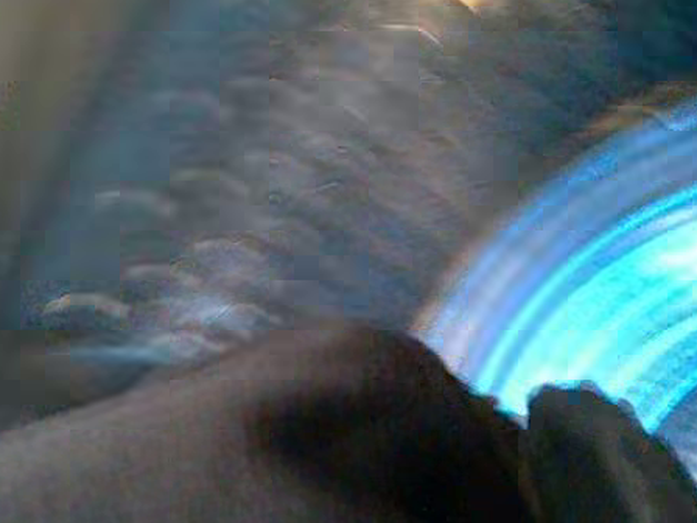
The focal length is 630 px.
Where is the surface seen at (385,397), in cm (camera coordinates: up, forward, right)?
(-1.9, 8.4, 0.5)

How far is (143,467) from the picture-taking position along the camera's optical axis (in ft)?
0.202

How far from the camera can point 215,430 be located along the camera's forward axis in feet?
0.222

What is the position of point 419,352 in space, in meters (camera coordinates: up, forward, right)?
(-0.014, 0.092, 0.010)

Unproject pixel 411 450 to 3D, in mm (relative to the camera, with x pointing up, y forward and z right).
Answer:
(-25, 81, 8)

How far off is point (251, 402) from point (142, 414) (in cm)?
1.3

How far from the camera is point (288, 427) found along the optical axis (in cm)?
7.4

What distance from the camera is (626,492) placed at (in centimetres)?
6.4

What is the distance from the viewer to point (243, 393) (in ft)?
0.238

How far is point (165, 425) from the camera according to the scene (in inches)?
2.54

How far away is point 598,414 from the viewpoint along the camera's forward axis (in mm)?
76

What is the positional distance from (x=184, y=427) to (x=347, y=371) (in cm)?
2.5

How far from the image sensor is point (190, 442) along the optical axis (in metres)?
0.065

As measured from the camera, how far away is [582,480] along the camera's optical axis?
2.79 inches
